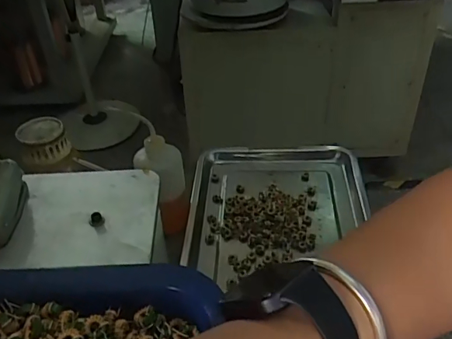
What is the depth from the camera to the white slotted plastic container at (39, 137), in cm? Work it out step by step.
Edges: (22, 158), (70, 141)
True size across the line of sight ~ 6.8 cm
Size in the image = sqrt((70 - 22)**2 + (158 - 141)**2) = 51 px
Focal length ~ 460 px
Distance = focal length * true size / size in the image = 460 * 6.8 / 51 = 61.3 cm
